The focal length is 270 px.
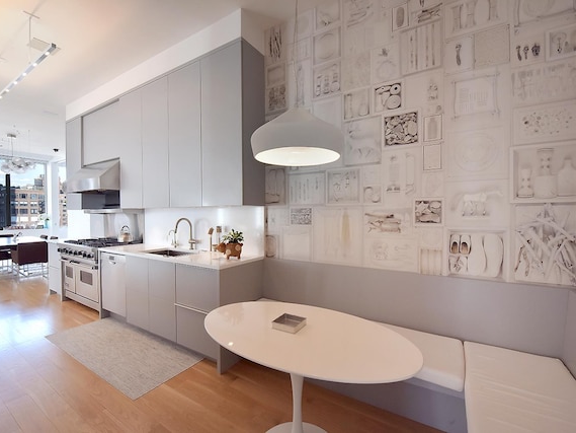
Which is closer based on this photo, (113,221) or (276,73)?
(276,73)

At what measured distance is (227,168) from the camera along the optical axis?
8.09ft

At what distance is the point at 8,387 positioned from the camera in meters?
1.97

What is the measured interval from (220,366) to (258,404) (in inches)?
19.1

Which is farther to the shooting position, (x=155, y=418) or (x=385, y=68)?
(x=385, y=68)

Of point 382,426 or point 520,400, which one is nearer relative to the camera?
point 520,400

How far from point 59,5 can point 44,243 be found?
14.7 ft

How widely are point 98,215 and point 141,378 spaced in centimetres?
336

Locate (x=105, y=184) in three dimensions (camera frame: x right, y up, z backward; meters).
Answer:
(-2.38, 0.42, -3.43)

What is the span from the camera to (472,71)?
5.88 ft

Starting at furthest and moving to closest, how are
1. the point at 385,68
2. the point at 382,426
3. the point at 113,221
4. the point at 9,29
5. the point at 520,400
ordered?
the point at 113,221 → the point at 9,29 → the point at 385,68 → the point at 382,426 → the point at 520,400

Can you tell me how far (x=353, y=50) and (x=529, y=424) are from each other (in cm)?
255

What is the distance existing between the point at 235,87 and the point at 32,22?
6.46 ft

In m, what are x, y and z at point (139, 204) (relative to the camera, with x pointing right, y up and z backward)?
(-1.87, 0.15, -3.30)

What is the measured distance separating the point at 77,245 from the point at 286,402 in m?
3.46

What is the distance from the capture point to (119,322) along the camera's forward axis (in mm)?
3182

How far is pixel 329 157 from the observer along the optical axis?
1784 millimetres

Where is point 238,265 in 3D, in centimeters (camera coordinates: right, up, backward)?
(-45, -44, -238)

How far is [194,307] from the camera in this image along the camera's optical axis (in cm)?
237

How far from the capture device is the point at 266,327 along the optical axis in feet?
4.71

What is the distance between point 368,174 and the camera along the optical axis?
218cm

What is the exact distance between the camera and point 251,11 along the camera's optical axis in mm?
2410

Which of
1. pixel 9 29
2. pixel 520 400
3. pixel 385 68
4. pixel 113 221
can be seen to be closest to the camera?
pixel 520 400
